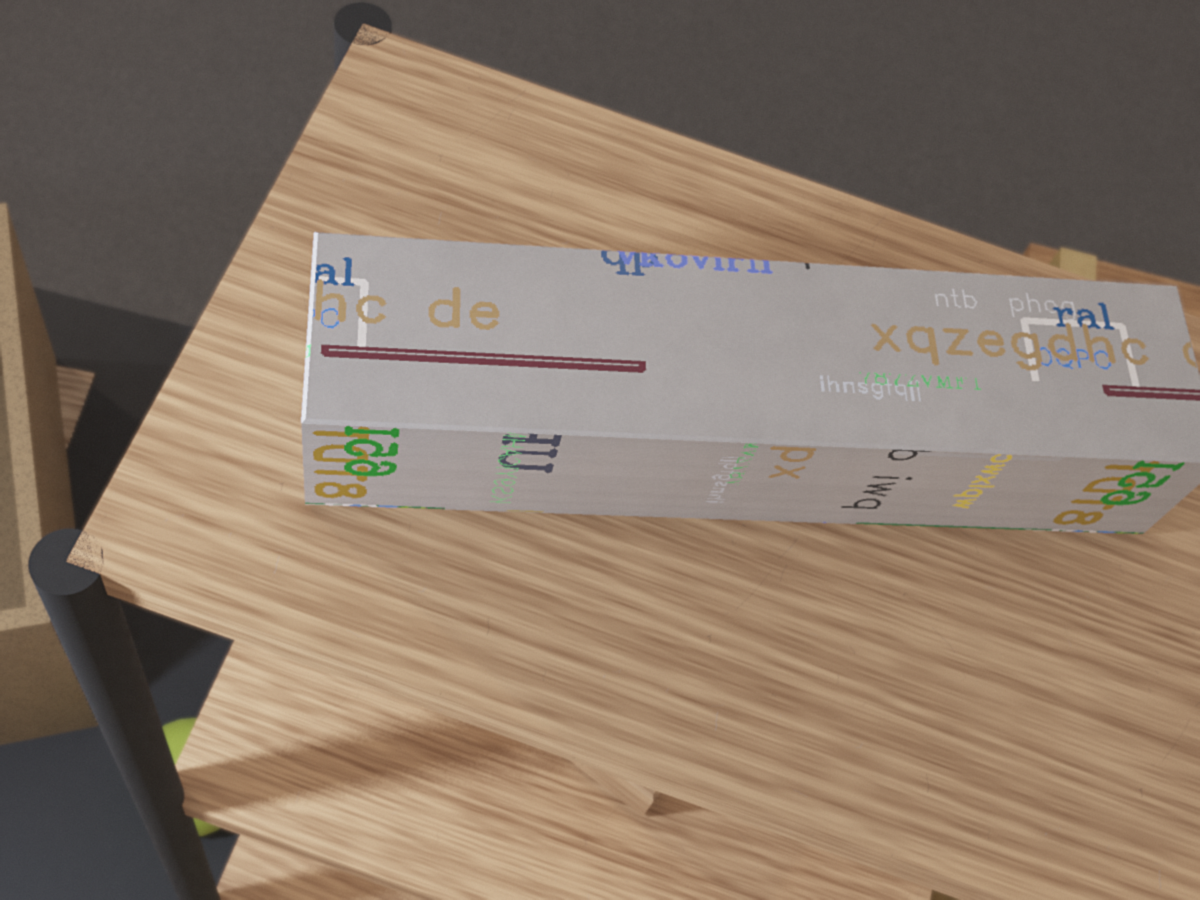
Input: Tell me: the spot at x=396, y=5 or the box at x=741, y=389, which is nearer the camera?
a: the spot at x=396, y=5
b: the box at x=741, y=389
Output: b
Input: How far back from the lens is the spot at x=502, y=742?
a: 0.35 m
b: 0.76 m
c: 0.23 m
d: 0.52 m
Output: d
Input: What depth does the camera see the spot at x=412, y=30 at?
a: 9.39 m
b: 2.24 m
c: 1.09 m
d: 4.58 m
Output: b
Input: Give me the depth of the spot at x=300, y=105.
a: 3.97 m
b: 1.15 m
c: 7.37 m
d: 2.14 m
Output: d
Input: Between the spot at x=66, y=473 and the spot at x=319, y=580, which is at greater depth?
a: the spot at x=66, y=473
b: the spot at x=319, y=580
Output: a
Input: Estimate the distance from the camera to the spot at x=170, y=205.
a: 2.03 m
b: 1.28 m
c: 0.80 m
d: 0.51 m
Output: a
